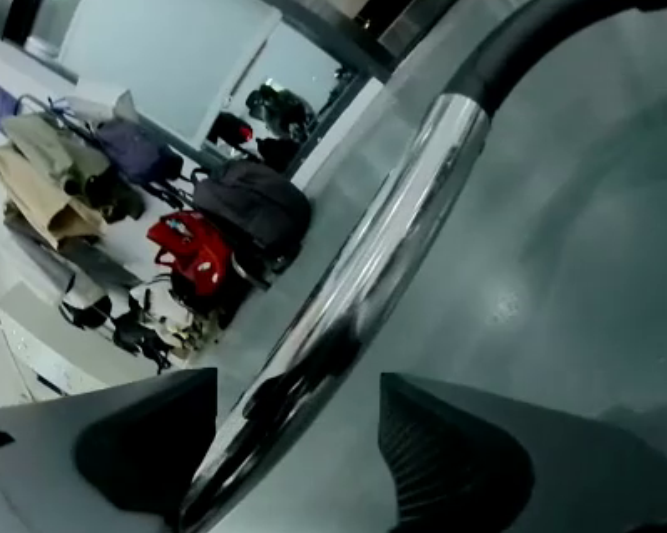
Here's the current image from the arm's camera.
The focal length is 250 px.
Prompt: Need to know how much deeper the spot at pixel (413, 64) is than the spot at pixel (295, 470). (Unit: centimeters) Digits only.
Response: 58.3

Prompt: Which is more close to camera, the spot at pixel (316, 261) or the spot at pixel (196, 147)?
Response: spot at pixel (316, 261)

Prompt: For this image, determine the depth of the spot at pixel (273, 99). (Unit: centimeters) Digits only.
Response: 119.0

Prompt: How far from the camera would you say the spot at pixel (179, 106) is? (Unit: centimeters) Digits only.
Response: 110.8

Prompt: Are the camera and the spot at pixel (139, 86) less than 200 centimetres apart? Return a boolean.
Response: True

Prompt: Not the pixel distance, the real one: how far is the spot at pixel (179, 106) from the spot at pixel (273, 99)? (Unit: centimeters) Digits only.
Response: 54.8

